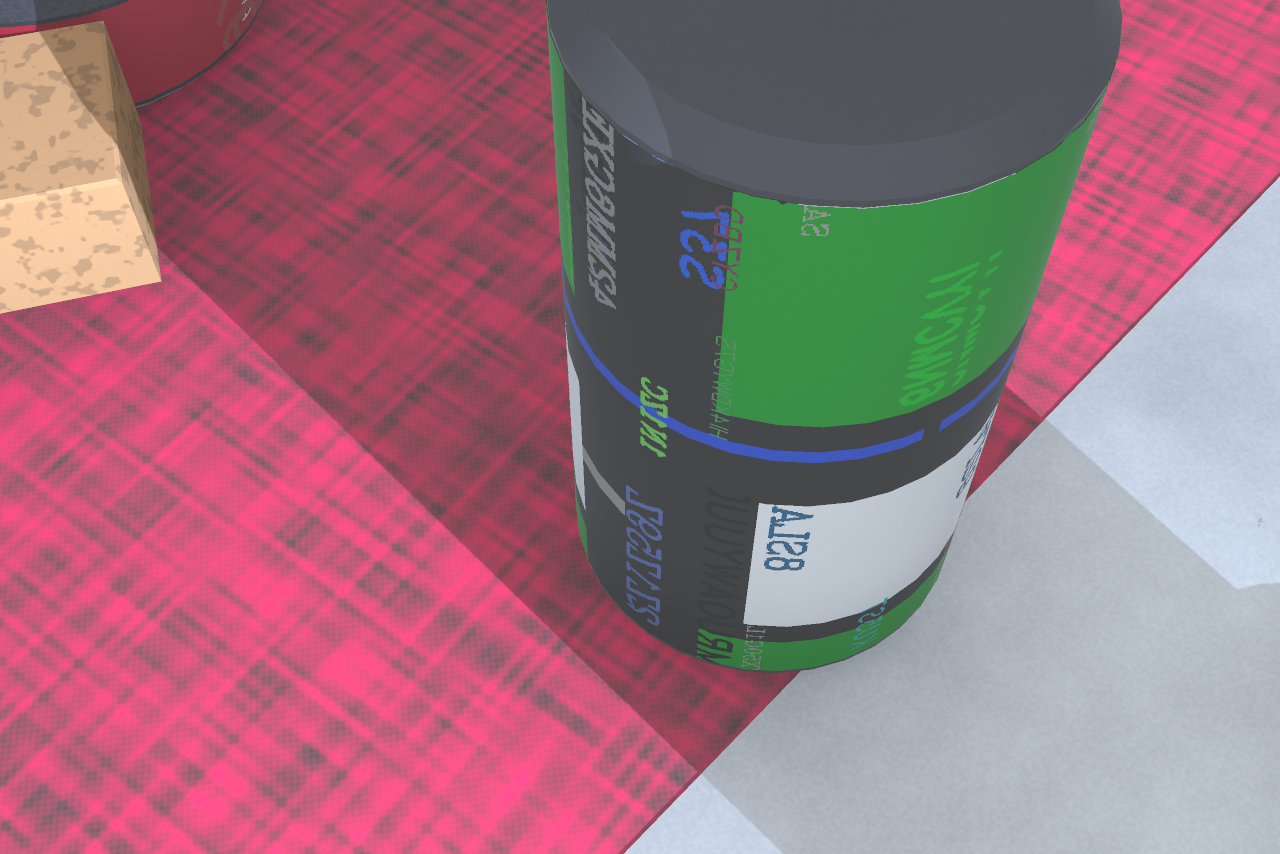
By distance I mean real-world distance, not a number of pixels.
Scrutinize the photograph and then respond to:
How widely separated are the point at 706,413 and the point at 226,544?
0.373ft

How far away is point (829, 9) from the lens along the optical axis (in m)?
0.169

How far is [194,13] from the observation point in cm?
32.0

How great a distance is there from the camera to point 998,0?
170mm

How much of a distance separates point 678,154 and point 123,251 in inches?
6.64

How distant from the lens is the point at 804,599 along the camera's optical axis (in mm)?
231

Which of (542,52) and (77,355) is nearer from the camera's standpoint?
(77,355)

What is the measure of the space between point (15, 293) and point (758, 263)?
7.27 inches

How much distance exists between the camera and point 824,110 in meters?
0.160

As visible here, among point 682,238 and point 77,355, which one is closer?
point 682,238

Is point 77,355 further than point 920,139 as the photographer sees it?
Yes

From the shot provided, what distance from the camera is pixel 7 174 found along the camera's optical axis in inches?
11.04

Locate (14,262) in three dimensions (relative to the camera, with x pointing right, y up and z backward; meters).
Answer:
(-0.118, 0.031, -0.289)

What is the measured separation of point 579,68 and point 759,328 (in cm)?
3.6

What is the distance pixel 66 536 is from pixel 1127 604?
187 mm

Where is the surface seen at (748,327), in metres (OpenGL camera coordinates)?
(0.013, 0.012, -0.178)

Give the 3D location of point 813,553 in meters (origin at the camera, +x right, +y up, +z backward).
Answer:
(0.025, -0.018, -0.220)

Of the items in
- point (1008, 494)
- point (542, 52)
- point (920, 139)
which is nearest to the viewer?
point (920, 139)

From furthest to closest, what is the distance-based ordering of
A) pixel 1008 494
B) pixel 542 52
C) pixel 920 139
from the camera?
pixel 542 52 → pixel 1008 494 → pixel 920 139

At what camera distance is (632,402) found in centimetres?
20.5

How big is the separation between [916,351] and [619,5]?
0.175 ft

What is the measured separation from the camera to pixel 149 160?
323 mm

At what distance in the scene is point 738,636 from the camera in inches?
9.56
